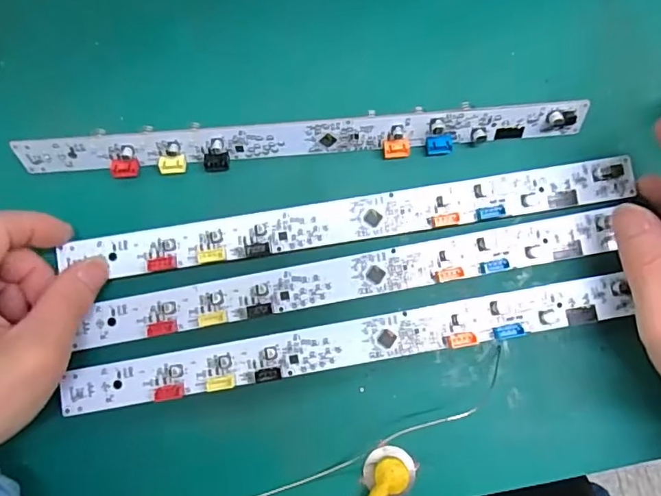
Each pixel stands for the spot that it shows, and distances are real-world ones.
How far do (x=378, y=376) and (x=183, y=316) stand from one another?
10.1 centimetres

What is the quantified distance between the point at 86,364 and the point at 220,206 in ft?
0.34

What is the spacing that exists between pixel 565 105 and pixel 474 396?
15.3 cm

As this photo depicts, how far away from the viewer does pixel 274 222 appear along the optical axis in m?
0.27

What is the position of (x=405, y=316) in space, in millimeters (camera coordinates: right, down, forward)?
(37, 33, 258)

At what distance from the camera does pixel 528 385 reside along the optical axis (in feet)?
0.86

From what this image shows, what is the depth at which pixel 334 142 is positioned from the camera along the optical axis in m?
0.28

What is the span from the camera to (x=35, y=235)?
0.24m

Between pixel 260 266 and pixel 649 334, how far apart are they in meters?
0.18

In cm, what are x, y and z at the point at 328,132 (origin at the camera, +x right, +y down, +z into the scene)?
(-0.1, -5.9, 26.9)

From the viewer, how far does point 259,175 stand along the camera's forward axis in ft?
0.93

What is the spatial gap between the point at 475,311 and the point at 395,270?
44 millimetres

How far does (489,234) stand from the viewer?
0.26 m

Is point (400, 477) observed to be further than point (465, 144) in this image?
No

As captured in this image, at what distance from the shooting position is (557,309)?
257mm

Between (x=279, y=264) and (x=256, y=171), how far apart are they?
54mm

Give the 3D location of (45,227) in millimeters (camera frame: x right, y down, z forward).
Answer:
(-135, -10, 249)

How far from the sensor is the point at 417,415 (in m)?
0.26

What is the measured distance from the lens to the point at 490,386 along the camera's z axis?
0.26 m
